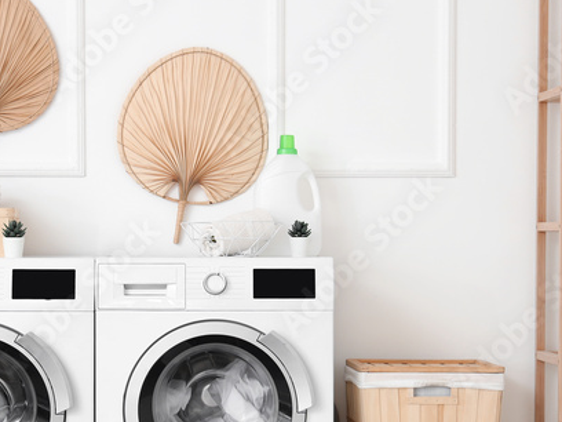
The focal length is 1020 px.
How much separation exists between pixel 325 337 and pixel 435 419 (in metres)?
0.42

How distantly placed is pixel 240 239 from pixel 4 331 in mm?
746

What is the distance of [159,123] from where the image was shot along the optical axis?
10.9 feet

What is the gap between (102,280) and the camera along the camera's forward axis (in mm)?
2845

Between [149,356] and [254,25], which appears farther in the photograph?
[254,25]

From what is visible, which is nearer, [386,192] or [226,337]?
[226,337]

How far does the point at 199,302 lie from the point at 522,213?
1.19 meters

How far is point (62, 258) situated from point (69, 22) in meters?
0.88

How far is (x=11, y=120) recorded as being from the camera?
3.28 meters

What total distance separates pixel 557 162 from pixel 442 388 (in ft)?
2.98

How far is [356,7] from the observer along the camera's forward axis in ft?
11.2

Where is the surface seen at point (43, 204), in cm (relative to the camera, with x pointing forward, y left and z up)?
(329, 78, 2)

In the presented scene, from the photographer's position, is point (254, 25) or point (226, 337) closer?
point (226, 337)

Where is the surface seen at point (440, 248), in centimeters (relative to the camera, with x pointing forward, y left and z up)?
(339, -52, -13)

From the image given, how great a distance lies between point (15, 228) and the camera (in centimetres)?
292

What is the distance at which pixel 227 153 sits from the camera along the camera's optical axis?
3.35 metres

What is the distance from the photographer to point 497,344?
339 centimetres

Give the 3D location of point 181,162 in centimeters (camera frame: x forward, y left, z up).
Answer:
(332, 33, 16)

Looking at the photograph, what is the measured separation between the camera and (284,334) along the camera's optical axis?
9.46 ft

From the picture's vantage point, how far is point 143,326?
2848mm

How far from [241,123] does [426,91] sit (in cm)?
62
